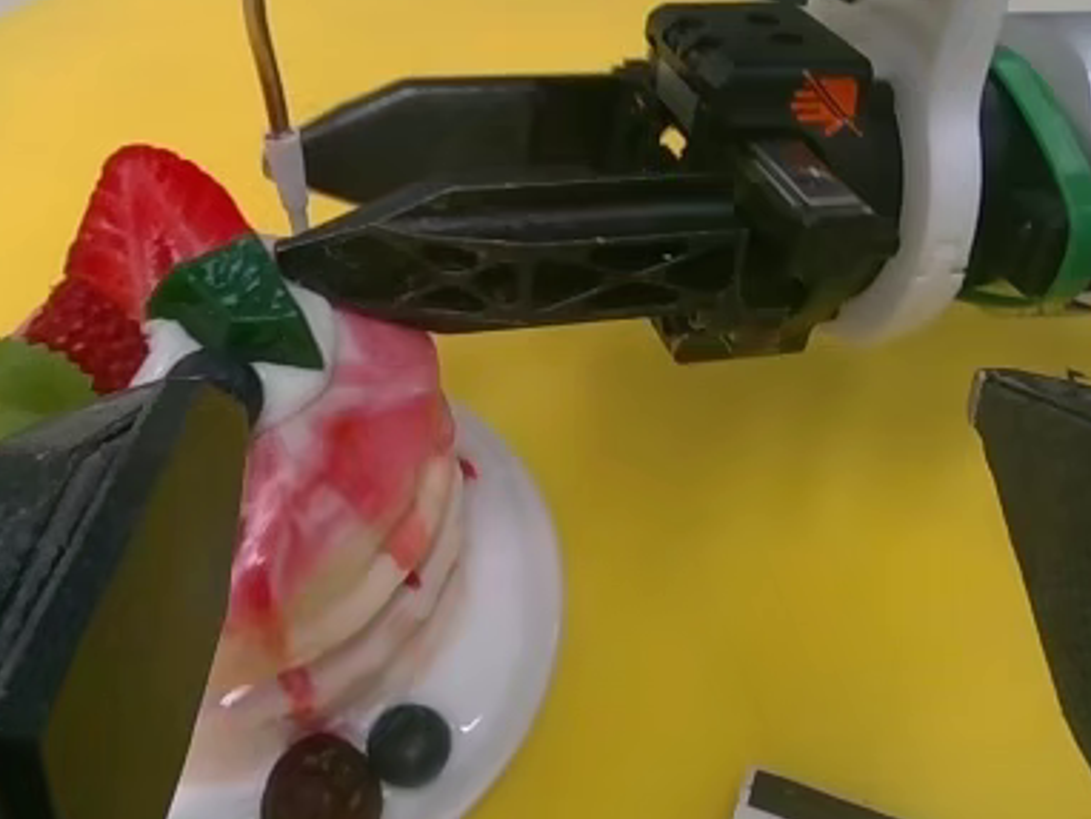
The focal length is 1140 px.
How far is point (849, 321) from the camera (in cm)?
20.8
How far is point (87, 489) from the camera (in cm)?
7.1
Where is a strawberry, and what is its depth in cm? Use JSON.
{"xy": [158, 212], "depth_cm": 18.0}
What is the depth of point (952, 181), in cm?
18.6
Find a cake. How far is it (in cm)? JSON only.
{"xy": [349, 520], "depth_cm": 17.3}
